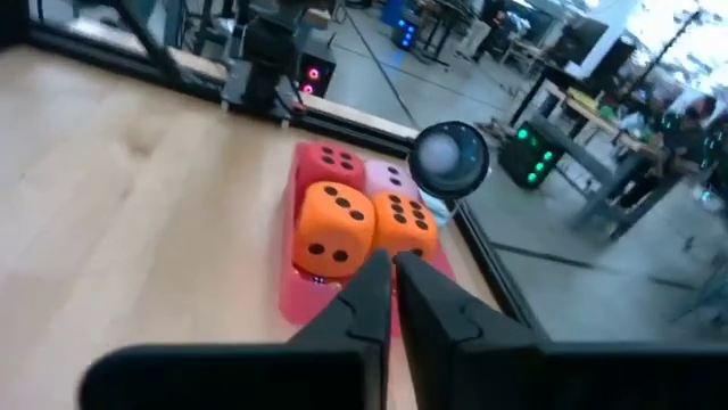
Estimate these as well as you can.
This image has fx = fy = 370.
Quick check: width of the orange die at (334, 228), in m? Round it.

0.08 m

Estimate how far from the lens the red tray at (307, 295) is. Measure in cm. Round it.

35 cm

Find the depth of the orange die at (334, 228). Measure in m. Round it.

0.37 m

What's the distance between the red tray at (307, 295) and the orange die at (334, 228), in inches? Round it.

3 in

